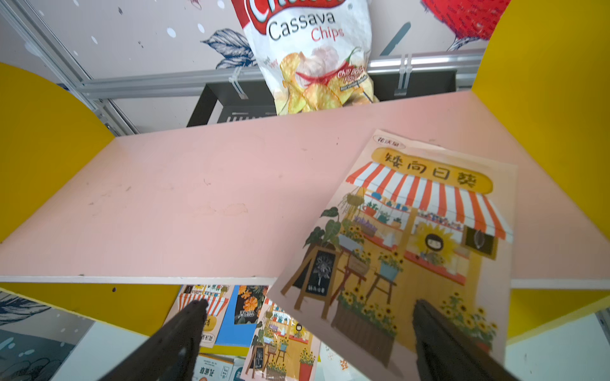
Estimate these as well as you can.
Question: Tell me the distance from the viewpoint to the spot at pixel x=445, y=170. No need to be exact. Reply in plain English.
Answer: In camera coordinates, the spot at pixel x=445, y=170 has a depth of 0.17 metres.

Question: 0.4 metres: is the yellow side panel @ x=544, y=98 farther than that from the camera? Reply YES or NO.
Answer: NO.

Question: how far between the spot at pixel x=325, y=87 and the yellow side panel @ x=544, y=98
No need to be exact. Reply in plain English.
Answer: The actual distance between the spot at pixel x=325, y=87 and the yellow side panel @ x=544, y=98 is close to 0.20 metres.

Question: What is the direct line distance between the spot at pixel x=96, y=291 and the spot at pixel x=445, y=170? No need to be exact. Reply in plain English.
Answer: The Euclidean distance from the spot at pixel x=96, y=291 to the spot at pixel x=445, y=170 measures 0.44 metres.

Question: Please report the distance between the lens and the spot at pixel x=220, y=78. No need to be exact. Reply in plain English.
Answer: Relative to the camera, the spot at pixel x=220, y=78 sits at a depth of 0.38 metres.

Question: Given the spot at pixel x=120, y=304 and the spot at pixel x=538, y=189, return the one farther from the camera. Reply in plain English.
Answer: When the spot at pixel x=120, y=304 and the spot at pixel x=538, y=189 are compared by camera distance, the farther is the spot at pixel x=120, y=304.

